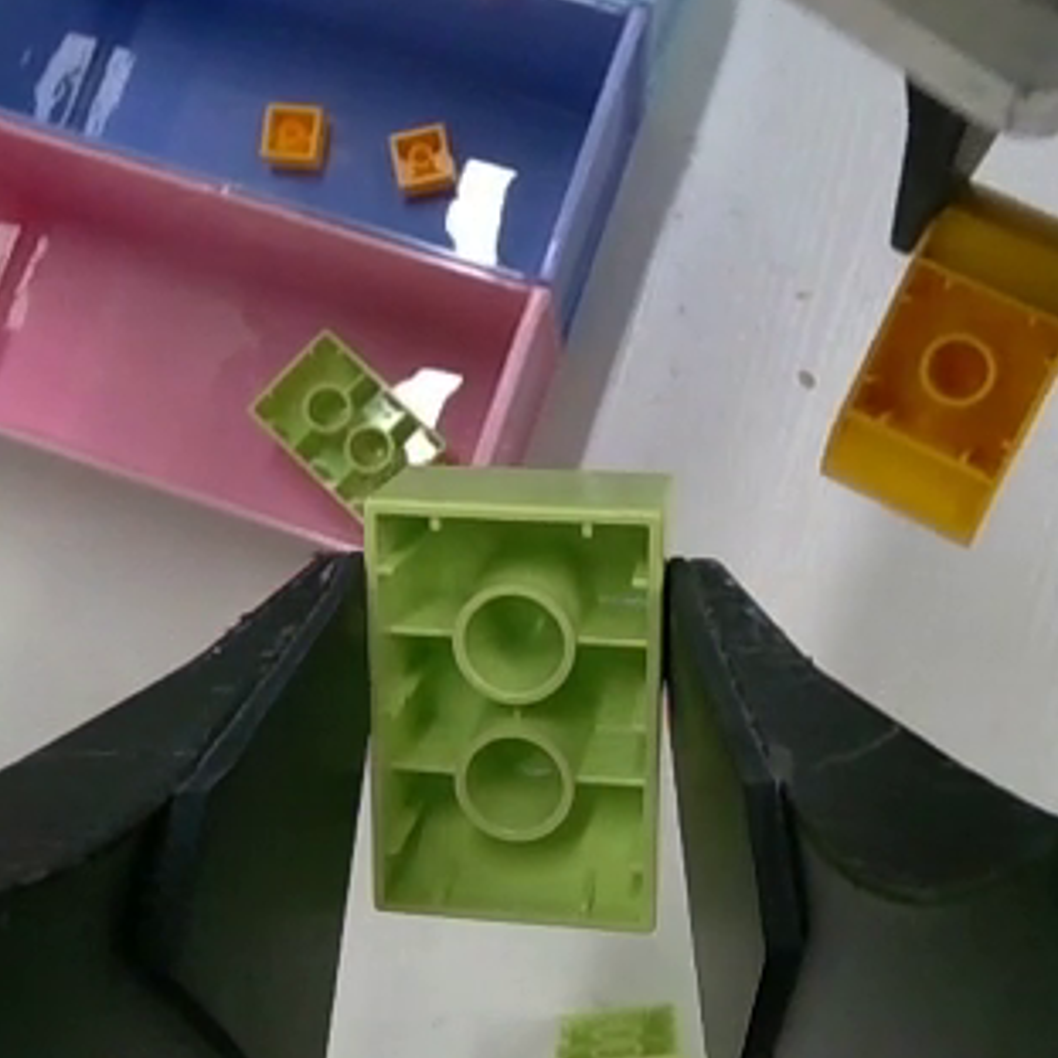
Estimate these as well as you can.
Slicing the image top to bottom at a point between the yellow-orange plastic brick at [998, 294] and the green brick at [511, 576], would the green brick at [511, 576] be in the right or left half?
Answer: Left
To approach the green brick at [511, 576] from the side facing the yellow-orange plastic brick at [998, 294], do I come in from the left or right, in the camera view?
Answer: Right
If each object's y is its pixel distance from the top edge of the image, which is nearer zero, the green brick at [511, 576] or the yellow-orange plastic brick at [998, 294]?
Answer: The yellow-orange plastic brick
